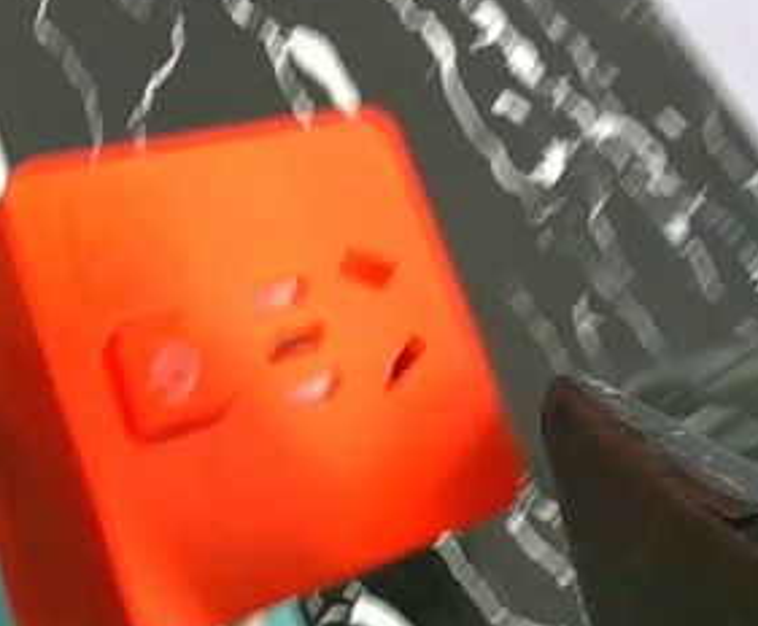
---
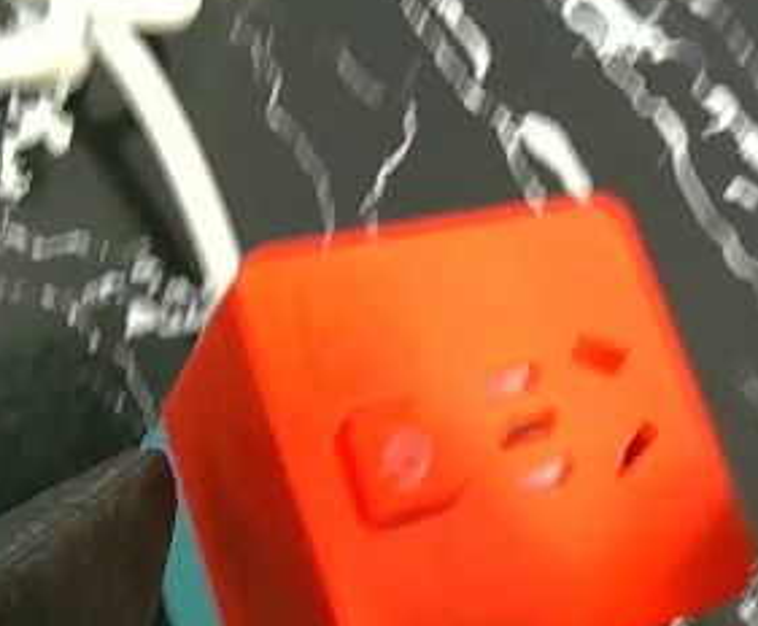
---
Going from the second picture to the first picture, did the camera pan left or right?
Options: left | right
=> right
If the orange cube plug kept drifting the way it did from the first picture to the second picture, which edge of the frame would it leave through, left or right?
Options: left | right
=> right
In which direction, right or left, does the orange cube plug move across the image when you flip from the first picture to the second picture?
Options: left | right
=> right
